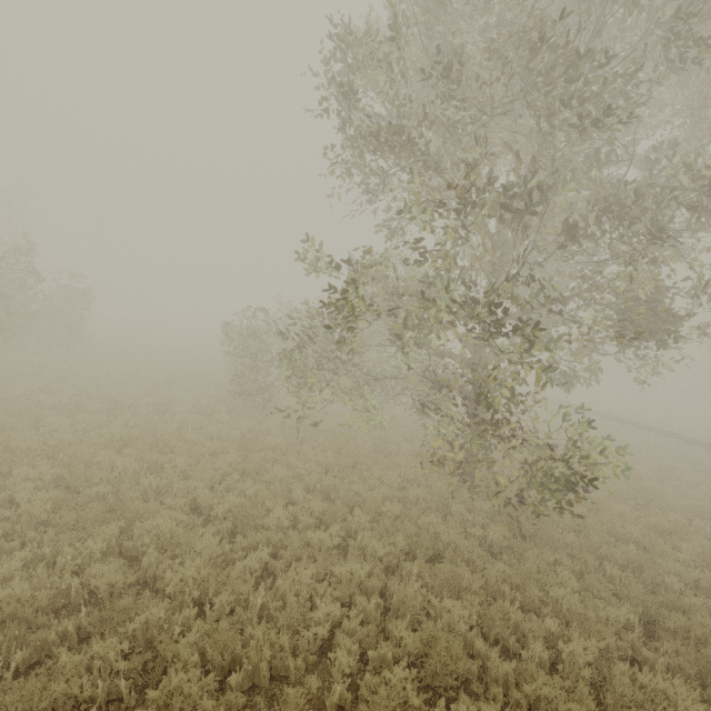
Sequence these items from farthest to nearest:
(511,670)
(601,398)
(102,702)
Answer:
(601,398) → (511,670) → (102,702)

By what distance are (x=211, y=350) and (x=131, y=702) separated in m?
28.5

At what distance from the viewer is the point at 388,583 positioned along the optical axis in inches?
240

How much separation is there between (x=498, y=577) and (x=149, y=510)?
6980 millimetres

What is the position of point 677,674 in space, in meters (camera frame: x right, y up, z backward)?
(4.58, -4.54, -5.06)

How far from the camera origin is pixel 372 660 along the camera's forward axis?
494 cm

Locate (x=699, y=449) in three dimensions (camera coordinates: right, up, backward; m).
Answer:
(19.72, -5.38, -20.39)

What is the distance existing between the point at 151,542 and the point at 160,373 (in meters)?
14.3

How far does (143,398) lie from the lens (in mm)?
14594

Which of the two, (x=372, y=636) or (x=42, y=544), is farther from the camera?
(x=42, y=544)

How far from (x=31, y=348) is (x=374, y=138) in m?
23.8

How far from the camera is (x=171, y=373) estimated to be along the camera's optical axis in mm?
18875

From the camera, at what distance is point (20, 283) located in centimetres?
1544

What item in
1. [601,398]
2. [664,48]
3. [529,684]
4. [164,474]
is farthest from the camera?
[601,398]

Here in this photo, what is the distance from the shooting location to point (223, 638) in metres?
4.57

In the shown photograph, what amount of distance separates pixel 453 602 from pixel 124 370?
1889 cm

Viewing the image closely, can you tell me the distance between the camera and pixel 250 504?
734cm

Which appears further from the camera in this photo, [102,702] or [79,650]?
[79,650]

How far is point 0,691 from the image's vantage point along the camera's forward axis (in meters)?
3.92

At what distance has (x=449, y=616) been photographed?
216 inches

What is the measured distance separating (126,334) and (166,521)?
30706 mm

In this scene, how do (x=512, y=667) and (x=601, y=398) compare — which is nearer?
(x=512, y=667)

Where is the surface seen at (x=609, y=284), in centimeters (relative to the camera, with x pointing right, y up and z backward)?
(569, 158, -797)
